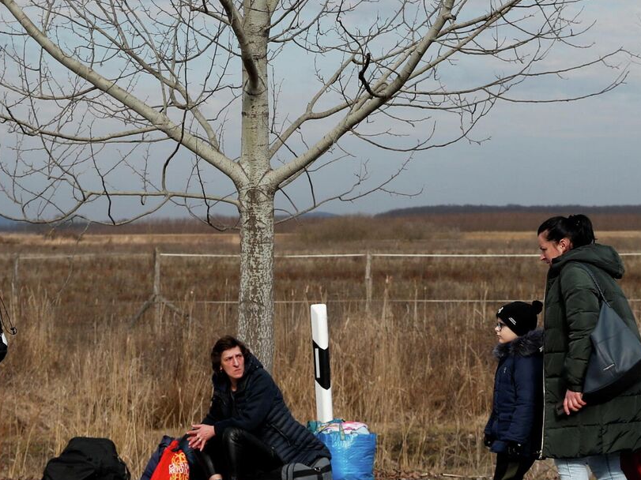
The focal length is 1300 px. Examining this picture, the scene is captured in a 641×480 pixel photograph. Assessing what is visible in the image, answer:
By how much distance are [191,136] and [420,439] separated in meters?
3.63

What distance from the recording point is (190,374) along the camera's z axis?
12995mm

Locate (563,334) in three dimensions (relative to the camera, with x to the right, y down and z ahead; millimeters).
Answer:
(1207, 469, 6570)

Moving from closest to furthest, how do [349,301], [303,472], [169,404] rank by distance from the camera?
[303,472]
[169,404]
[349,301]

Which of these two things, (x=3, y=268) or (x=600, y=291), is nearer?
(x=600, y=291)

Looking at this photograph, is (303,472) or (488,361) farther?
(488,361)

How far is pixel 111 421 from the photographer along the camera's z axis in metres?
10.2

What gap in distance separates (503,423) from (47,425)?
6.23 m

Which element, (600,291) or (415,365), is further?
(415,365)

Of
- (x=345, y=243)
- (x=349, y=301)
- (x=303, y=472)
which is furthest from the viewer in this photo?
(x=345, y=243)

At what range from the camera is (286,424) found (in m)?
8.28

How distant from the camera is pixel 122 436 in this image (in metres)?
10.0

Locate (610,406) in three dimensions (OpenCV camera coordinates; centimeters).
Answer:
(142, 82, 647)

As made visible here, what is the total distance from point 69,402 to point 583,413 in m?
5.81

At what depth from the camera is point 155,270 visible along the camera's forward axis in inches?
748

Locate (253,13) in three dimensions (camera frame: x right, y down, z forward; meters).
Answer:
(-0.47, -1.59, 9.07)

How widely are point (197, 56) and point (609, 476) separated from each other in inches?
167

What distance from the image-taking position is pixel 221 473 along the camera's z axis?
26.6ft

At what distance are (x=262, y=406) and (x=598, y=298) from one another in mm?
2558

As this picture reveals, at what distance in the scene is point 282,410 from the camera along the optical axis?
8.33 metres

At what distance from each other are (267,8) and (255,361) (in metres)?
2.56

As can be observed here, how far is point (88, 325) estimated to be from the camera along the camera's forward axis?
22066 millimetres

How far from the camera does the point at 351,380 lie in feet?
41.2
